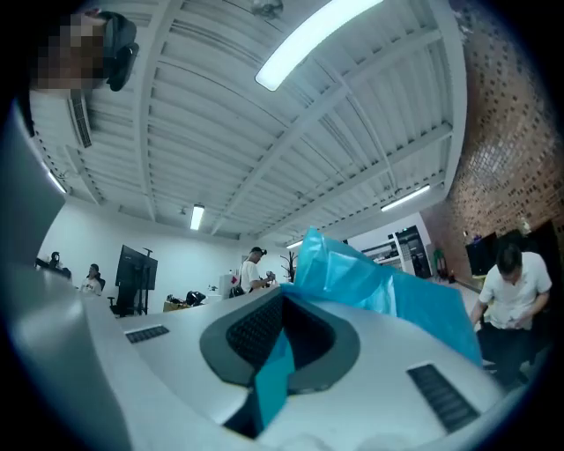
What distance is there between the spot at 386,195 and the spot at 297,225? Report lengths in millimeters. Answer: Around 2650 millimeters.
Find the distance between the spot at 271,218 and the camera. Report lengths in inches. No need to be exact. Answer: 144 inches, roughly.
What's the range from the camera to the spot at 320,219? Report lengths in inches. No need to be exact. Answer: 153 inches, roughly.
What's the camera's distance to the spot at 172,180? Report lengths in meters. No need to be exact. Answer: 1.96 meters, roughly.
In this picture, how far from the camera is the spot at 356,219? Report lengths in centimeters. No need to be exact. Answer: 367 centimeters, roughly.
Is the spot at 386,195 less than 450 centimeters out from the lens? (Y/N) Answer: Y
